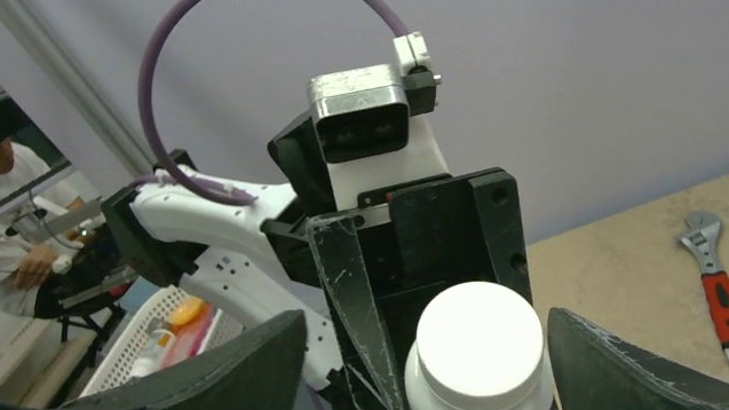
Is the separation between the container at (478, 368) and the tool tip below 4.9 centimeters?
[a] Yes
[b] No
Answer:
[a]
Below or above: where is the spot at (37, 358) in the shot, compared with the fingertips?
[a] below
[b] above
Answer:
[a]
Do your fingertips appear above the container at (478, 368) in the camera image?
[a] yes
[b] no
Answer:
[a]
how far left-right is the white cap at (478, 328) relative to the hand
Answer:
right 0.6 inches
